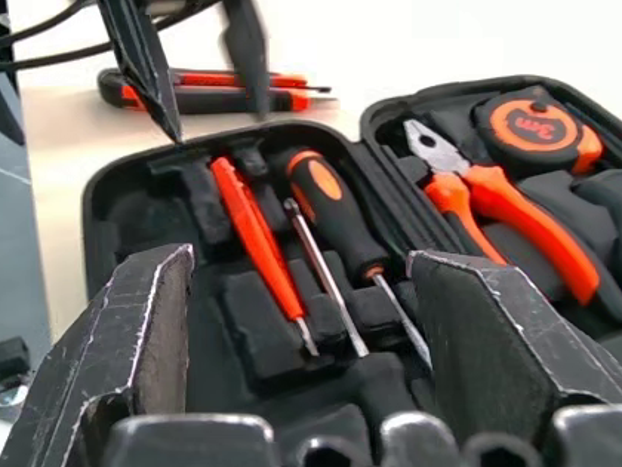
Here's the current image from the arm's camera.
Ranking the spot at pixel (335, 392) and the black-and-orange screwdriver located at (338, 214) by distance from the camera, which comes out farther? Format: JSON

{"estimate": "black-and-orange screwdriver located at (338, 214)"}

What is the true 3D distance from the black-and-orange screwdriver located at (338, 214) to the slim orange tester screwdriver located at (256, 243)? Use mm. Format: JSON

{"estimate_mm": 43}

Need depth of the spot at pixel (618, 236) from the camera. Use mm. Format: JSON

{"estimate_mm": 278}

